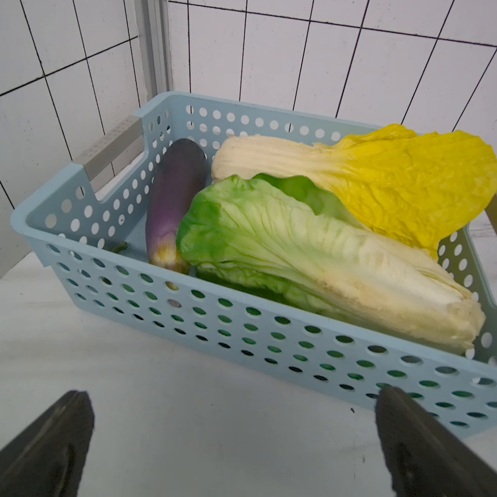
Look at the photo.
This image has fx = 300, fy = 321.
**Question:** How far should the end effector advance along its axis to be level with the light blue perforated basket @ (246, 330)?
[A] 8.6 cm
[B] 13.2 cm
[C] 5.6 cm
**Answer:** [C]

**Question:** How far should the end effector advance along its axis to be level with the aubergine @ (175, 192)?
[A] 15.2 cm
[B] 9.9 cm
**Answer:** [A]

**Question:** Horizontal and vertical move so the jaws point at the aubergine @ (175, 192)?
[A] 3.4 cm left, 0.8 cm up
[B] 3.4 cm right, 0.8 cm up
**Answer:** [A]

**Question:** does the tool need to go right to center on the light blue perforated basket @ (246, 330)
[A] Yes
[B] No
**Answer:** [A]

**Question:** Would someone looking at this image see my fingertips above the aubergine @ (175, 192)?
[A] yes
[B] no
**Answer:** [B]

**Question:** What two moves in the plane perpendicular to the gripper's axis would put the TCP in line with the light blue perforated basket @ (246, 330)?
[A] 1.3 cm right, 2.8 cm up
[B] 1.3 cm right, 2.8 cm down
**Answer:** [B]

